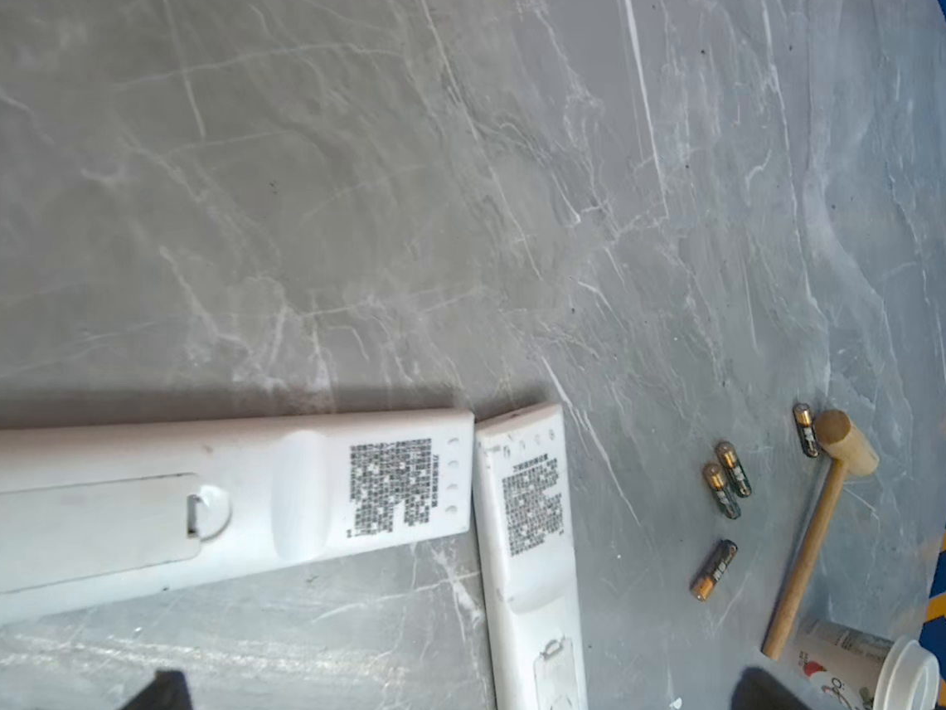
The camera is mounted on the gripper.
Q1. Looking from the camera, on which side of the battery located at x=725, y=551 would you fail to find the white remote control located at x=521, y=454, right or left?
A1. Right

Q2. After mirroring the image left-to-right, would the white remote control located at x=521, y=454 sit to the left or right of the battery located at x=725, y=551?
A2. Right

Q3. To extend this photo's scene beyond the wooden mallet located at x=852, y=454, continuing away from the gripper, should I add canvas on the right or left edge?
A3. Right

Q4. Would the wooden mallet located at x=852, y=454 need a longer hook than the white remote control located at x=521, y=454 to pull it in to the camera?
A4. Yes

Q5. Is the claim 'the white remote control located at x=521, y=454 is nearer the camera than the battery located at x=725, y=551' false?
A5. No

